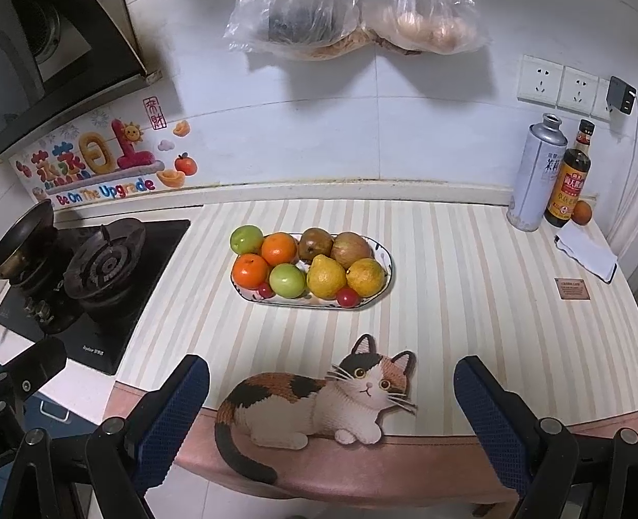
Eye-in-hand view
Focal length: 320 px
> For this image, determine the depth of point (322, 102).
54.4 centimeters.
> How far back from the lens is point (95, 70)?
41.4 centimeters.
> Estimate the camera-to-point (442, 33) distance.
32.5 centimeters.
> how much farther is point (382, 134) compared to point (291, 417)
18.1 centimeters.
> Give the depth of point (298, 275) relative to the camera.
50.0 centimeters.
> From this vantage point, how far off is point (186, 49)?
47.2 centimeters.
